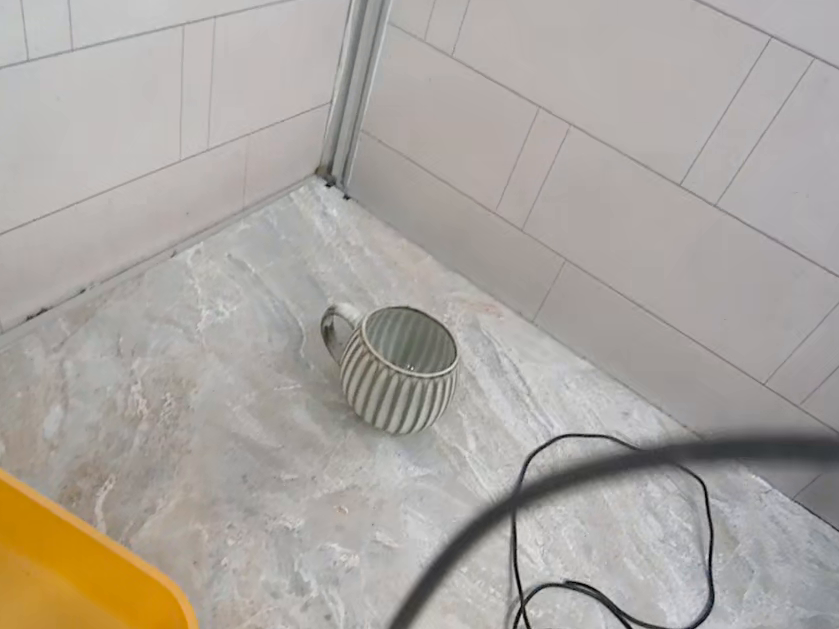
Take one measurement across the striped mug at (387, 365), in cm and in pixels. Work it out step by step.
Actual size ≈ 10.6 cm
Opposite edges: (384, 432), (390, 305)
Size in pixels = √((390 - 384)² + (432 - 305)²) = 127 px
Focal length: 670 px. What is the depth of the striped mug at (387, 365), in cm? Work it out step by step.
Depth = focal length × actual size / size in pixels = 670 × 10.6 / 127 = 55.9 cm
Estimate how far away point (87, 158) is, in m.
0.579
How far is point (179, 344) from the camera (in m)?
0.611
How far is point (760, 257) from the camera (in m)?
0.649
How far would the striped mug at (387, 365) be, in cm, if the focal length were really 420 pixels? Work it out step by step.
Depth = focal length × actual size / size in pixels = 420 × 10.6 / 127 = 35.1 cm
